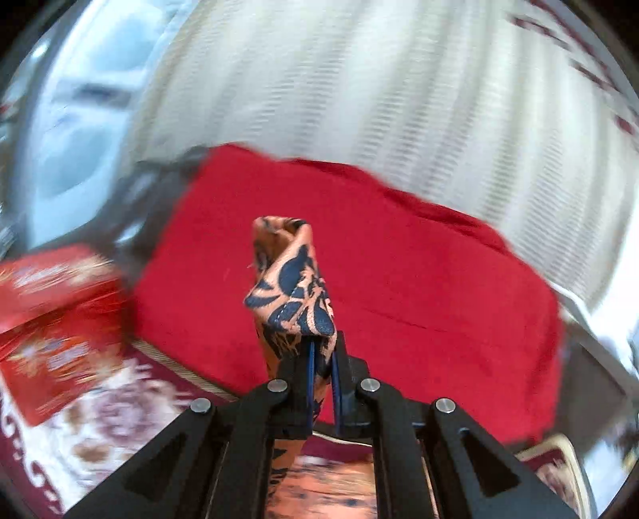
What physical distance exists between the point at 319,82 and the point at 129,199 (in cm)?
64.7

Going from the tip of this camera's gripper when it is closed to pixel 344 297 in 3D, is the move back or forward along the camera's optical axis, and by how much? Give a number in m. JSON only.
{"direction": "forward", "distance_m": 0.368}

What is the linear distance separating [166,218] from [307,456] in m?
0.618

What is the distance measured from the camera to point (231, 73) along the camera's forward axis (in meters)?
0.523

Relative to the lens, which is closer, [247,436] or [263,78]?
[247,436]

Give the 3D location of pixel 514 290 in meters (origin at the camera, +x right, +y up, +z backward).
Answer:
(0.514, -0.045, -0.502)

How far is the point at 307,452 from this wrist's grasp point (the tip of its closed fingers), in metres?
0.376

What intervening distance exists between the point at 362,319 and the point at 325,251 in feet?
0.531

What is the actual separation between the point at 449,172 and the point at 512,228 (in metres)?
0.308

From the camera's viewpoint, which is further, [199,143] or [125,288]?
[199,143]

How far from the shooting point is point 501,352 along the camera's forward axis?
0.466 m

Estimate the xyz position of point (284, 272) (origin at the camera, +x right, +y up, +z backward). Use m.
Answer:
(-0.014, 0.000, -0.097)

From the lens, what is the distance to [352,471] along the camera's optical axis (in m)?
0.329

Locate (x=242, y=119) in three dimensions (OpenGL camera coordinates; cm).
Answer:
(-22.1, 44.2, -58.7)

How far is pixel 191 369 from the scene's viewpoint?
1.444 ft

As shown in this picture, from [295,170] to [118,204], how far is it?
0.568 m

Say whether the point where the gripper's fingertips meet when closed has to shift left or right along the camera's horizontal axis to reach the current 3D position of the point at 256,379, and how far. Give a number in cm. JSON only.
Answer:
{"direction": "left", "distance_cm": 12.4}

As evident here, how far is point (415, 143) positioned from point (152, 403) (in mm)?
858

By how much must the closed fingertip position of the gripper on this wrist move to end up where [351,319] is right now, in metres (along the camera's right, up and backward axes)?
(0.064, -0.058, -0.358)

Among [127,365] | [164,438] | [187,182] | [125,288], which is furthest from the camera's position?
[187,182]

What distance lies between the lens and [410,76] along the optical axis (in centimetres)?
49.3

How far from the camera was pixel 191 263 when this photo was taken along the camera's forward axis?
49.3 cm

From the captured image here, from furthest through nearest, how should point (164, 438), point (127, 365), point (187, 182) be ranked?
point (187, 182) > point (127, 365) > point (164, 438)

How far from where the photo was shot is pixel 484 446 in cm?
4.4

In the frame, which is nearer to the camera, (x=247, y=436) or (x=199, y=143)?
(x=247, y=436)

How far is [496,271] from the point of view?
20.26 inches

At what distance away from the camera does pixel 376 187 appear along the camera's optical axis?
61.6 cm
